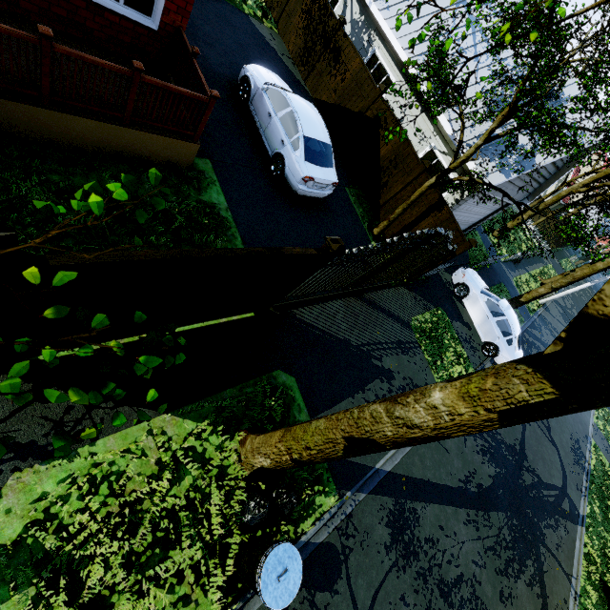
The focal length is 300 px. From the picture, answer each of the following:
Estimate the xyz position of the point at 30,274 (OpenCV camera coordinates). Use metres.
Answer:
(-0.75, -0.08, 0.83)

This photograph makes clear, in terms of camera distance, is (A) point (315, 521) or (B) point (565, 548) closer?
(A) point (315, 521)

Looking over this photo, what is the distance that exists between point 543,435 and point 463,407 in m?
15.0

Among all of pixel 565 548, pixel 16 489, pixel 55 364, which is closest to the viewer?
pixel 55 364

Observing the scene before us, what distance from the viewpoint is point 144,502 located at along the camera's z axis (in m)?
4.10

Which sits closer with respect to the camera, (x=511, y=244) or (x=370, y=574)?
(x=370, y=574)

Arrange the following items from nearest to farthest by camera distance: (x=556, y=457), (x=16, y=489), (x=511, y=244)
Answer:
(x=16, y=489)
(x=556, y=457)
(x=511, y=244)

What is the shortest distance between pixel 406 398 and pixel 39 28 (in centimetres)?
624

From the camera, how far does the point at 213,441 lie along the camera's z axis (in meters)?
4.94

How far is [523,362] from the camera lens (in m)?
2.22

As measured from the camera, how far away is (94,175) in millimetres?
5480

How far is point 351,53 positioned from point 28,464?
1452 centimetres

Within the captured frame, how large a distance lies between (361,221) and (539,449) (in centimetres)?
1180

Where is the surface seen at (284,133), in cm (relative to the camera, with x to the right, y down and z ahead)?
(-55, -462, 824)

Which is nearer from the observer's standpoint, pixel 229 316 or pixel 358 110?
pixel 229 316

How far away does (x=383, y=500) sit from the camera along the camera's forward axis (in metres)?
6.64

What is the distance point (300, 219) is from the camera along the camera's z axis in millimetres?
8727

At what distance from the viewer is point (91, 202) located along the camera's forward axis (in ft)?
2.72

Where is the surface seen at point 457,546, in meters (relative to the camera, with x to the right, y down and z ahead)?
(3.70, 5.85, 7.39)

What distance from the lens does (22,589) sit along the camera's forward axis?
3.16 meters

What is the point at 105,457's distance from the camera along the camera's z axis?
4012 millimetres

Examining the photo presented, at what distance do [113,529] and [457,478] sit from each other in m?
8.36

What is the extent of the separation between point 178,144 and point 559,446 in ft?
61.4
